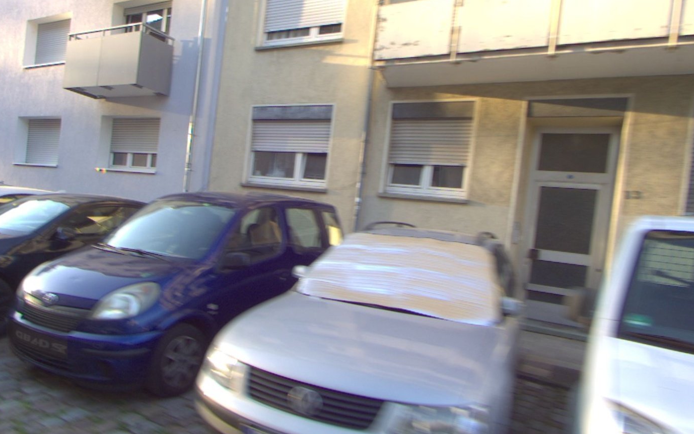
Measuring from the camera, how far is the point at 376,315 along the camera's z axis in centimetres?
306

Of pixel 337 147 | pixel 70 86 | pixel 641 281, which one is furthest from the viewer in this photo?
pixel 70 86

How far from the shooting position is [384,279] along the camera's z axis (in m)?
3.57

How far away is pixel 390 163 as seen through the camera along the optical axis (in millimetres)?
9181

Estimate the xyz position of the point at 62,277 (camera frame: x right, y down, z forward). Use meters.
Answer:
(-2.29, 0.46, 3.82)

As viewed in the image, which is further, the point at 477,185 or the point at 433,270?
the point at 477,185

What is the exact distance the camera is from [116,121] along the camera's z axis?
12815mm

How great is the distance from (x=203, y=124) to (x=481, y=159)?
608 centimetres

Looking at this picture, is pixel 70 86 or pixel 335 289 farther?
pixel 70 86

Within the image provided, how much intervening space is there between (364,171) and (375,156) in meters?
0.33

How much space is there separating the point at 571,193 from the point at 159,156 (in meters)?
8.70

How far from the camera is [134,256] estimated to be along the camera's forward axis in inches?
168

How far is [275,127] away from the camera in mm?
10401

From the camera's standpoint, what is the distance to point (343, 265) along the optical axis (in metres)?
3.78

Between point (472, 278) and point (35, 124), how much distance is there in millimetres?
15385

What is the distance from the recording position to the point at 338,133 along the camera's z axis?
960cm

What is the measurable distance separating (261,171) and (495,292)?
9.82m

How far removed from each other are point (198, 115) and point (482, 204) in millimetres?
6475

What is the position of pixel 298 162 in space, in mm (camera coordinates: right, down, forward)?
(-993, -1057, 10092)

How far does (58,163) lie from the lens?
1337 cm

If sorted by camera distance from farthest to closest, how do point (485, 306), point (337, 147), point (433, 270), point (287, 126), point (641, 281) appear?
point (287, 126) > point (337, 147) > point (433, 270) > point (485, 306) > point (641, 281)

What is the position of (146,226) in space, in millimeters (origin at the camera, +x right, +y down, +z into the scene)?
(-1973, 86, 4757)

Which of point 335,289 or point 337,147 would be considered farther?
point 337,147
